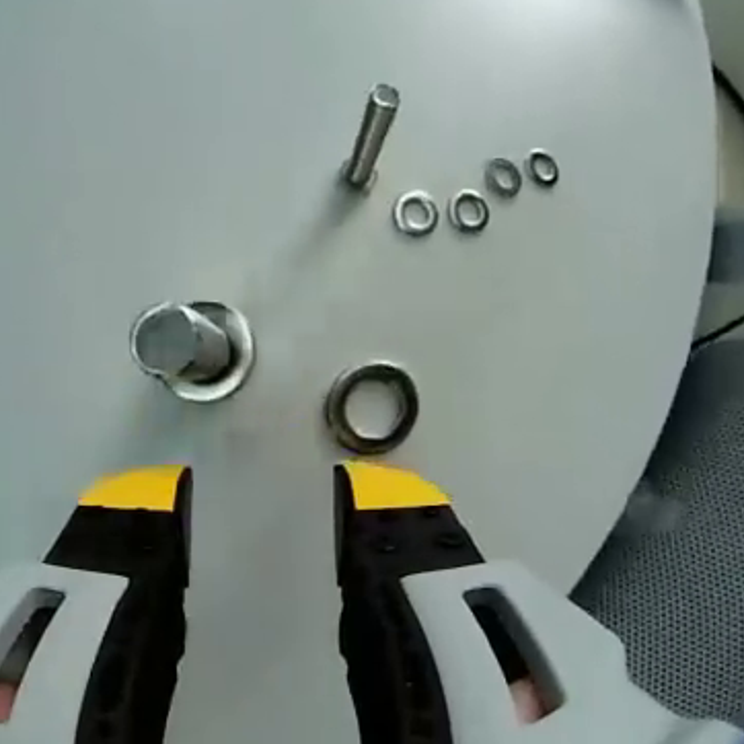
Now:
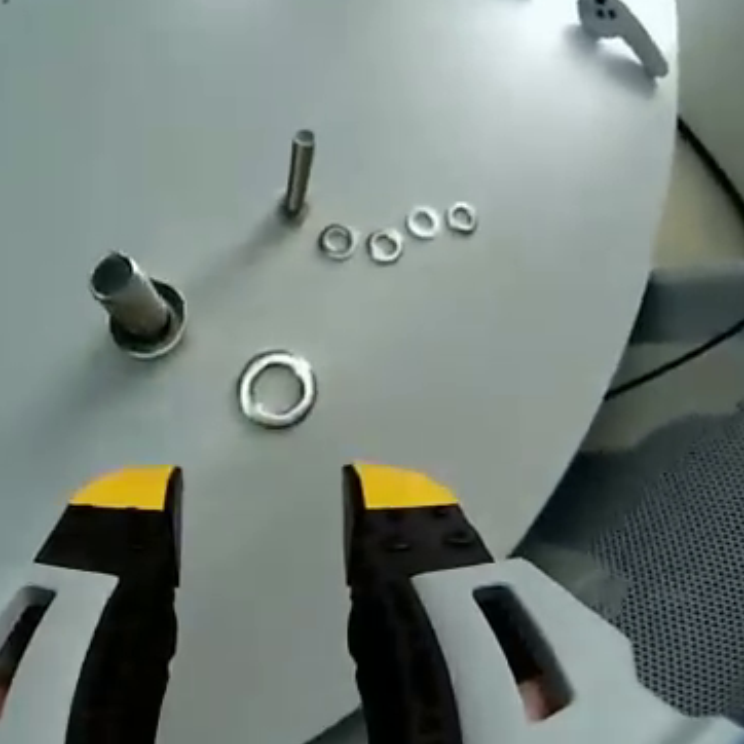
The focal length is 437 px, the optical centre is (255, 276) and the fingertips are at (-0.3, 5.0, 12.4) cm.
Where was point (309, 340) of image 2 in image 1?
[401, 338]
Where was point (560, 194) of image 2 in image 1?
[624, 128]
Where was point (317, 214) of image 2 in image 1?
[385, 181]
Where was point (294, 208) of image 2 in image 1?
[361, 178]
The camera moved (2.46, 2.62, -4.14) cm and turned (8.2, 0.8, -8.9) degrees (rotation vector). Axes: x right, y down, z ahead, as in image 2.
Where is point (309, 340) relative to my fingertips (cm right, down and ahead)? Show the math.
In image 1: (401, 338)
Lens distortion: small
With the camera's turn undone = (401, 338) rotated by (-8.2, -0.8, 8.9) degrees = (383, 425)
Disparity in y = 425 - 340 = 85 px
Pixels from centre = 425 - 276 = 149 px
Depth = (focal length * move down - pixels from centre * move ahead) / disparity = (437 * 2.62 - 149 * (-4.14)) / 85 = (1144.94 - (-616.86)) / 85 = 1761.8 / 85 = 20.7 cm
Right of the camera = (x - centre x) * depth / focal length = (309 - 255) * 20.7 / 437 = 2.6 cm
Down from the camera = (y - centre y) * depth / focal length = (340 - 276) * 20.7 / 437 = 3.0 cm
Offset = (right, down, depth) - fingertips = (2.6, 3.0, 20.7) - (-0.3, 5.0, 12.4) = (2.9, -2.0, 8.3) cm
Between the fingers? no
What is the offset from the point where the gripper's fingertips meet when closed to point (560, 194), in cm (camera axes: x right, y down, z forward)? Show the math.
In image 1: (624, 128)
Lens distortion: too large to triangulate
Estimated depth ~ 23.4 cm
Right of the camera ~ 20.1 cm
Down from the camera ~ -5.4 cm
Offset = (right, down, depth) - fingertips = (20.1, -5.4, 23.4) - (-0.3, 5.0, 12.4) = (20.4, -10.4, 11.0) cm
Between the fingers? no
